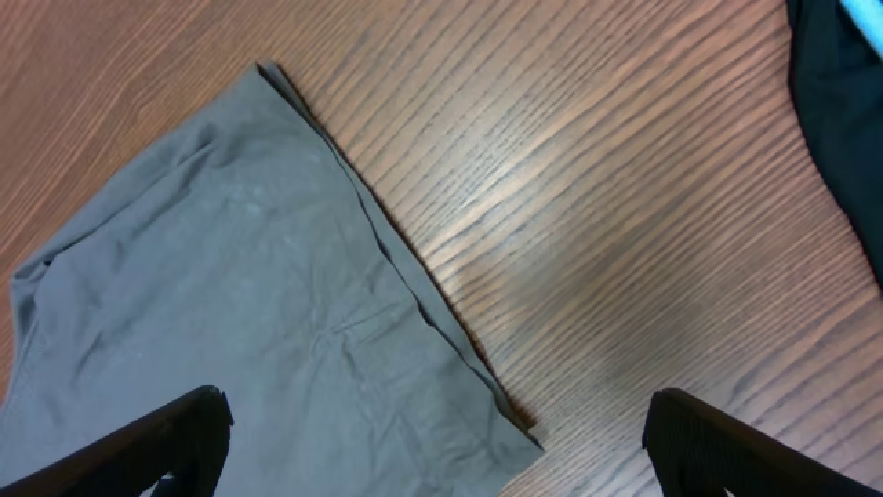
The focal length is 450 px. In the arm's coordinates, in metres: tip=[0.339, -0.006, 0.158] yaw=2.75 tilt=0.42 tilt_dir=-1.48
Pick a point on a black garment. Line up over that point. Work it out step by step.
Black garment: at (835, 82)
Going straight down, the gripper lands at: (497, 291)
Offset right in the picture ~ 0.158 m
Offset up in the picture ~ 0.107 m
Picture right, in the arm's axes = (cos(yaw), sin(yaw)) = (cos(2.75), sin(2.75)) = (-0.924, 0.382)
Picture up, in the arm's axes = (-sin(yaw), cos(yaw)) = (-0.382, -0.924)
Move = offset right * picture right + offset up * picture up = 0.158 * (-0.924, 0.382) + 0.107 * (-0.382, -0.924) = (-0.187, -0.039) m
Goal = tip + move = (0.339, -0.006) + (-0.187, -0.039) = (0.152, -0.045) m
Length of the move = sqrt((-0.187)**2 + (-0.039)**2) = 0.191 m
Lined up before the move (within 0.02 m)? 0.191 >= 0.02, so no
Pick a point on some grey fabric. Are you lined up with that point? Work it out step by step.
Grey fabric: at (231, 276)
Going straight down, the gripper lands at: (497, 291)
Offset right in the picture ~ -0.178 m
Offset up in the picture ~ 0.001 m
Picture right, in the arm's axes = (cos(yaw), sin(yaw)) = (cos(2.75), sin(2.75)) = (-0.924, 0.382)
Picture up, in the arm's axes = (-sin(yaw), cos(yaw)) = (-0.382, -0.924)
Move = offset right * picture right + offset up * picture up = -0.178 * (-0.924, 0.382) + 0.001 * (-0.382, -0.924) = (0.164, -0.069) m
Goal = tip + move = (0.339, -0.006) + (0.164, -0.069) = (0.503, -0.075) m
Length of the move = sqrt(0.164**2 + (-0.069)**2) = 0.178 m
Lined up (within 0.02 m)? 0.178 >= 0.02, so no
